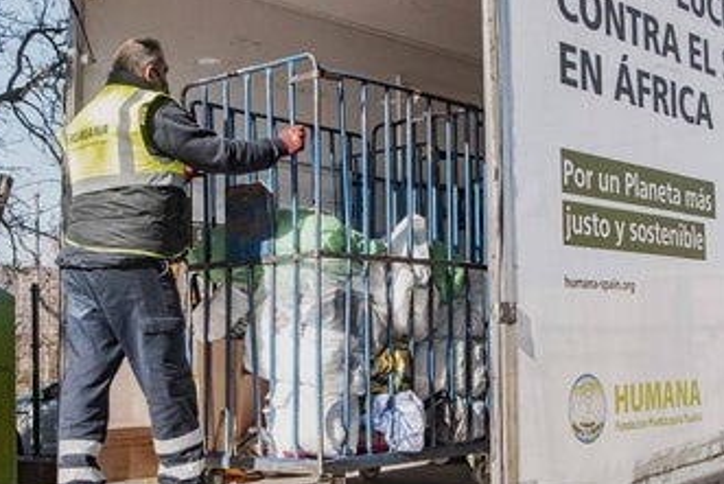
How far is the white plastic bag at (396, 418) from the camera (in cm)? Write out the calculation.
Edges: (399, 391), (399, 453)
Physical size ≈ 22.2 cm
Size in pixels = 453 - 391 = 62 px
Focal length ≈ 1180 px
Distance from the camera = focal length · physical size / size in pixels = 1180 · 22.2 / 62 = 422.5 cm
